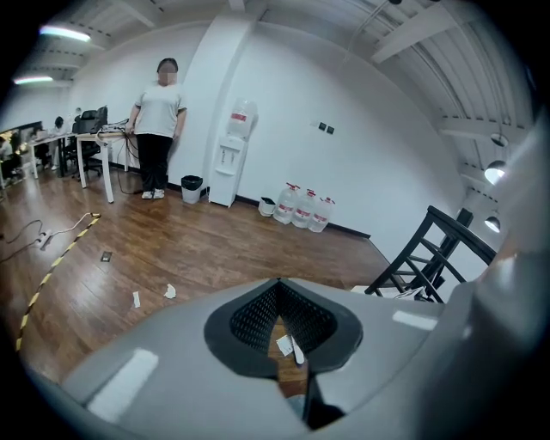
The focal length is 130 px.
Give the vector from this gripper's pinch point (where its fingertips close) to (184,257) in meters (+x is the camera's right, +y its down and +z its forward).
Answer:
(-0.687, 0.248, 0.715)

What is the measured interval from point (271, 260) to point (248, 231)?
0.427m

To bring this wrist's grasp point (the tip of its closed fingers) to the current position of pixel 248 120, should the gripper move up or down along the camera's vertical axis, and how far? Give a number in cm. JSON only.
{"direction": "up", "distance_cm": 114.0}

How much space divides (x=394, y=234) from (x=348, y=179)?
5.876 ft

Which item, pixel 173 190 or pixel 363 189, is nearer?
pixel 173 190

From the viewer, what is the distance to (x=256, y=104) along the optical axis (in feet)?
3.989

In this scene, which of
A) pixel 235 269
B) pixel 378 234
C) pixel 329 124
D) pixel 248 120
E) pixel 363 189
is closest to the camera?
pixel 235 269

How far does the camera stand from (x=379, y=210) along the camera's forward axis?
1.980 metres

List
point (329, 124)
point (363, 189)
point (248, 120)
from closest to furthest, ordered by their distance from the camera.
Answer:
point (248, 120), point (329, 124), point (363, 189)

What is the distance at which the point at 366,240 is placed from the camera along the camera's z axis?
2292 mm

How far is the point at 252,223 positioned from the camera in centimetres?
153.8

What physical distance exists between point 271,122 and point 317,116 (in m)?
0.602

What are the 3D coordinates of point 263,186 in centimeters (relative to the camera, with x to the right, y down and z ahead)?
(-17.3, -43.0, 177.4)

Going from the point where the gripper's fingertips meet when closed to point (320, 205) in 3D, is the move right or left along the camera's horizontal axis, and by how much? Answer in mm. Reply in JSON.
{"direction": "right", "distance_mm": 619}

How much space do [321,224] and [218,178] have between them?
1540 millimetres

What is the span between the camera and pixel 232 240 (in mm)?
1171

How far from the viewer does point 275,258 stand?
115.8 centimetres

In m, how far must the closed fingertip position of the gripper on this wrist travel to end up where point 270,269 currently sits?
0.995

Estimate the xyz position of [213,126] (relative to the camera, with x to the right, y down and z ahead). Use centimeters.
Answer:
(-75.0, -108.8, 129.2)

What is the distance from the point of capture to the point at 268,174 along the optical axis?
5.604 ft

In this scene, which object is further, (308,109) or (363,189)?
(363,189)

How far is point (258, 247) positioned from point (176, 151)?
1.545 m

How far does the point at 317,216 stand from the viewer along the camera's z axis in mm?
1818

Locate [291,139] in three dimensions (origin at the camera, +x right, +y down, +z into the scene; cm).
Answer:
(20.5, -99.7, 152.4)

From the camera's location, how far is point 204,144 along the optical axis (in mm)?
1316

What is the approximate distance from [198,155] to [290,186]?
48.79 inches

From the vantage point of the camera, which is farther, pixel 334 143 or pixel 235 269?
pixel 334 143
